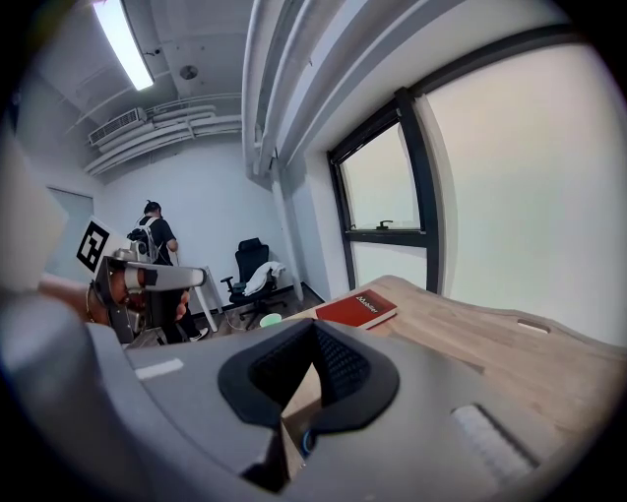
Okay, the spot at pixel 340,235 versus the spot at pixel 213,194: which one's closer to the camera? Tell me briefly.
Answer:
The spot at pixel 340,235.
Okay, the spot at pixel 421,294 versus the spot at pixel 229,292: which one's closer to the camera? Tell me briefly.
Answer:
The spot at pixel 421,294.
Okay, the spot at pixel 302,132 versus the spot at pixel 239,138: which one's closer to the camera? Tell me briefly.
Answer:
The spot at pixel 302,132.
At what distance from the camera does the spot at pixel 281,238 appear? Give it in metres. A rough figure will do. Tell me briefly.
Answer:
Somewhere near 2.3 metres.
